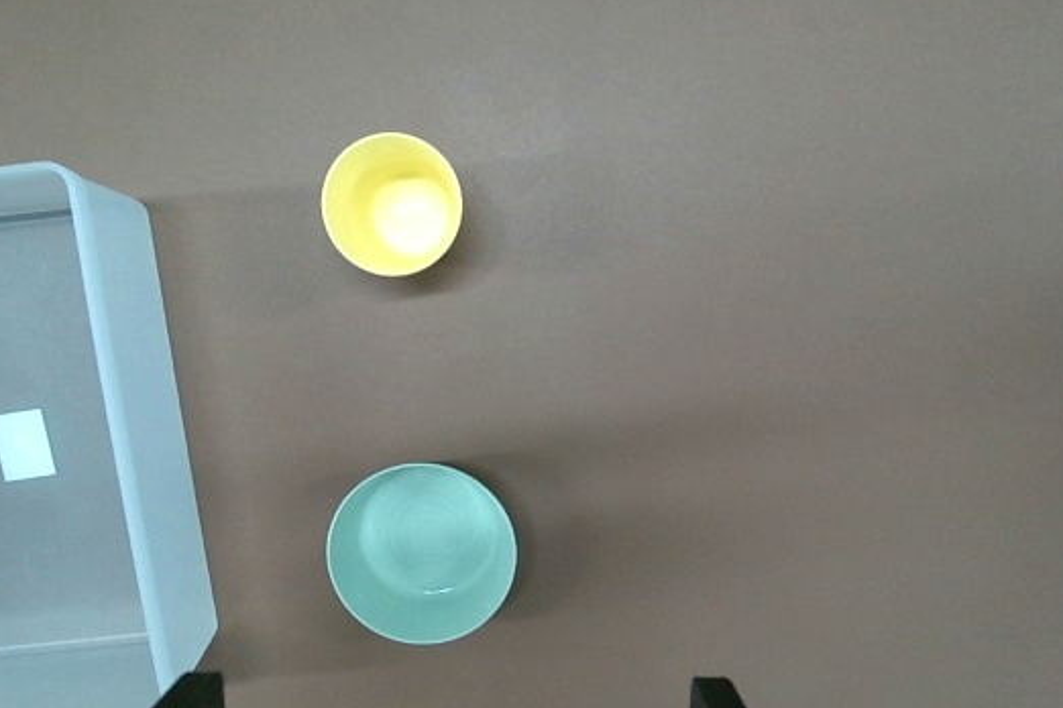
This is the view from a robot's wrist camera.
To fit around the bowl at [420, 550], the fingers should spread 12.2 centimeters.
